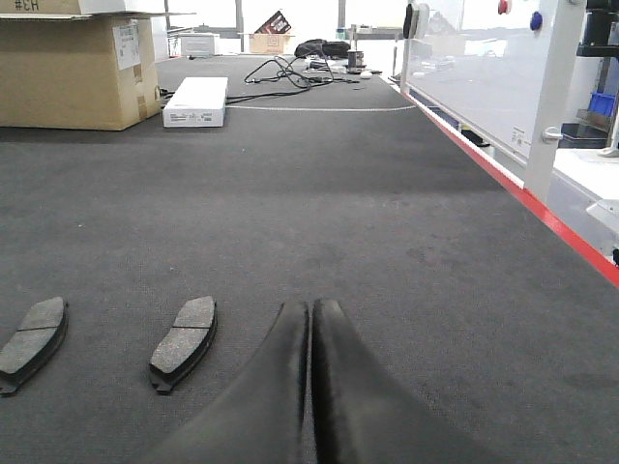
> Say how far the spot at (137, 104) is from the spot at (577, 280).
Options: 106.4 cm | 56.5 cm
106.4 cm
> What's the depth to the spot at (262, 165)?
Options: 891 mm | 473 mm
891 mm
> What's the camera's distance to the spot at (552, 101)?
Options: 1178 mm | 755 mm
755 mm
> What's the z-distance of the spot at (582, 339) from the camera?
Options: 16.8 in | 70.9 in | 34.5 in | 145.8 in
16.8 in
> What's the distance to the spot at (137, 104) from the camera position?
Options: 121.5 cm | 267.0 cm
121.5 cm
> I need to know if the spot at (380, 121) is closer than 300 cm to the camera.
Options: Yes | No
Yes
